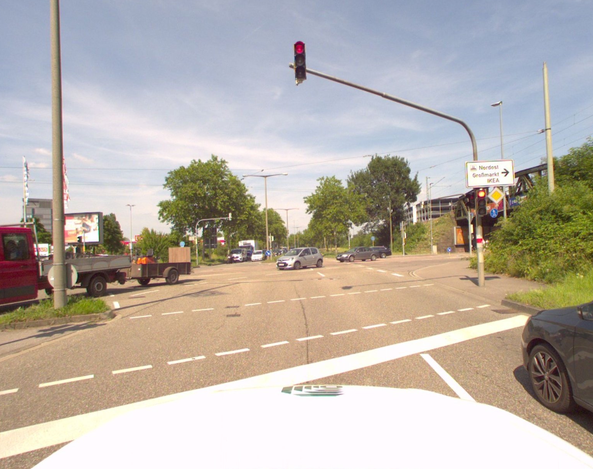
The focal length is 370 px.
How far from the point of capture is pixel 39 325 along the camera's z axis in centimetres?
773

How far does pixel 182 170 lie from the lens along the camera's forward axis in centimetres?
4584

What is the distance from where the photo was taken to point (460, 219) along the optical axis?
5821 cm

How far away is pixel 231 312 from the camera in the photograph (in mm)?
8774

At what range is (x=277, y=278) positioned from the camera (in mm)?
17692

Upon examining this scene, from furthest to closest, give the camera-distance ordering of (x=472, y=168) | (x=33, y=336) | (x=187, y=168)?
1. (x=187, y=168)
2. (x=472, y=168)
3. (x=33, y=336)

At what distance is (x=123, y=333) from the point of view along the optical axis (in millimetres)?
6749

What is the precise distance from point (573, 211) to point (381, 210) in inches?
1902

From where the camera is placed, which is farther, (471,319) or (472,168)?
(472,168)

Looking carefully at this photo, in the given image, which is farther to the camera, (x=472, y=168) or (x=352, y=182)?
(x=352, y=182)

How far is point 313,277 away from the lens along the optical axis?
692 inches

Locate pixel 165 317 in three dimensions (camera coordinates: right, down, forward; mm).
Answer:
(-2883, 1827, 8352)

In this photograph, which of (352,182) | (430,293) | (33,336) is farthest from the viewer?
(352,182)

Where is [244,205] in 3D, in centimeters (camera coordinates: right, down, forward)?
(-697, -390, 5096)

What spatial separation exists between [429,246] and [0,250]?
54.0 m

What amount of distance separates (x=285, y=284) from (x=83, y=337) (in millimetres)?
8884

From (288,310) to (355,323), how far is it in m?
2.13

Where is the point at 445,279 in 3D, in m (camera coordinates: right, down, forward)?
(5.98, 1.78, 14.78)

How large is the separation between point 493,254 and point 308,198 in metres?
44.3

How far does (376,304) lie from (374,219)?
56007 millimetres

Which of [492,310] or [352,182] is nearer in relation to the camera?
[492,310]

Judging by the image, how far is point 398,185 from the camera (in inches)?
2469

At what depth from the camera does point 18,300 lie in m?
10.2
